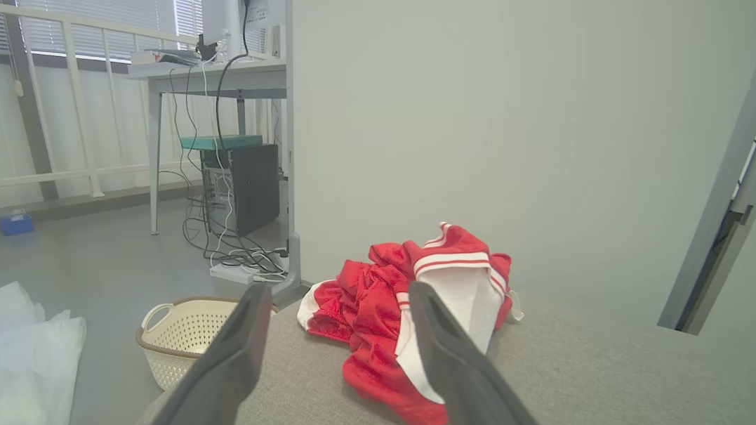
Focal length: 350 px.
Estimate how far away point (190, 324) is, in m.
0.856
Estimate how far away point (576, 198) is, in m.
0.645
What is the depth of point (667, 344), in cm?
36.5
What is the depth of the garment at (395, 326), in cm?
31.4
